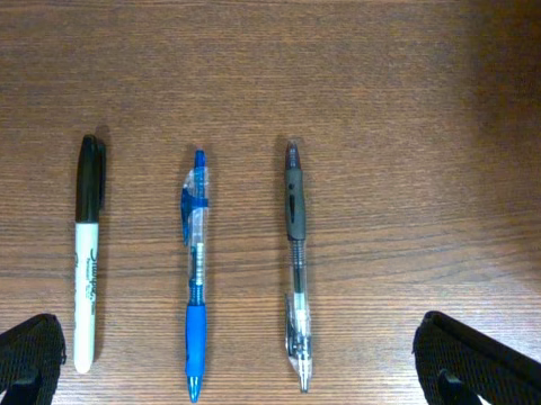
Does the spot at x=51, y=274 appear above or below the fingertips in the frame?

In the frame, the spot at x=51, y=274 is above the fingertips.

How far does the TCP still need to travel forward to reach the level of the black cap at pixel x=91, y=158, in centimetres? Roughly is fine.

Estimated 13 cm.

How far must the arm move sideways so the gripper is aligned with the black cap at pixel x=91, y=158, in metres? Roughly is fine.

Roughly 0.09 m to the left.

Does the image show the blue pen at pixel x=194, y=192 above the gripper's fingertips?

Yes.

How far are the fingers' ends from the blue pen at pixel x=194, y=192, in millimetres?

124 mm, roughly.

